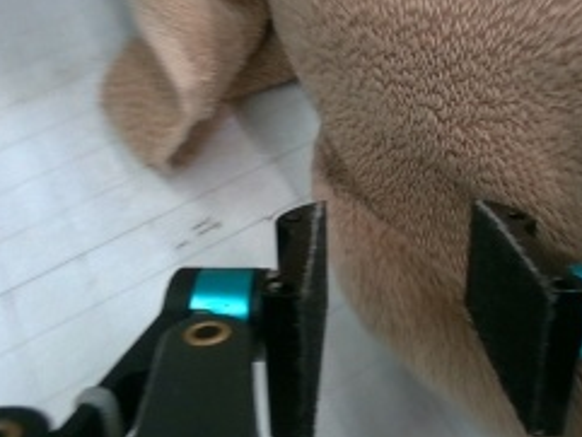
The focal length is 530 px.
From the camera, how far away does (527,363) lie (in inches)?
2.82

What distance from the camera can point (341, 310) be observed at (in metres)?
0.154

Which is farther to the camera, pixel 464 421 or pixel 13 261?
pixel 13 261

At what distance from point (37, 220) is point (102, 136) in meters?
0.038

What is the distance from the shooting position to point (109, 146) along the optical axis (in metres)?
0.197

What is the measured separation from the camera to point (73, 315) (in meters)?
0.165

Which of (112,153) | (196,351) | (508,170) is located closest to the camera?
(196,351)

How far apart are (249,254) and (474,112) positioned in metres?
0.094

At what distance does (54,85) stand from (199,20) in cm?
9.5

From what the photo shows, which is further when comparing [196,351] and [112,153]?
[112,153]

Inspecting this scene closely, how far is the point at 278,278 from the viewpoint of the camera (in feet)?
0.248

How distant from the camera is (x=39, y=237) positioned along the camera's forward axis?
0.180 metres

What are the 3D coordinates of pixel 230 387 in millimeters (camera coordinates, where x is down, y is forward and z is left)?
(19, 60, 7)

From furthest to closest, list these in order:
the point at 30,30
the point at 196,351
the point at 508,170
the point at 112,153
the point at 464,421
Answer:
the point at 30,30
the point at 112,153
the point at 464,421
the point at 508,170
the point at 196,351

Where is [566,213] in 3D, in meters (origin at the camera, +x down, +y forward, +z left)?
(-0.001, 0.086, -0.047)

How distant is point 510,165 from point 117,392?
7.2cm

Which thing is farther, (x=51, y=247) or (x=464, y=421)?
(x=51, y=247)

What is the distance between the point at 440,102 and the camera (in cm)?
9.4

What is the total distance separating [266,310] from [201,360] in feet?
0.039

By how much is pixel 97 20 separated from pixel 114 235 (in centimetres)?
10.8

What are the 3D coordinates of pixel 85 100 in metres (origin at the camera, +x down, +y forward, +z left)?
(-0.045, 0.210, 0.078)

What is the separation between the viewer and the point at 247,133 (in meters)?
0.192

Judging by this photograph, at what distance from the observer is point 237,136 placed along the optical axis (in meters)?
0.192
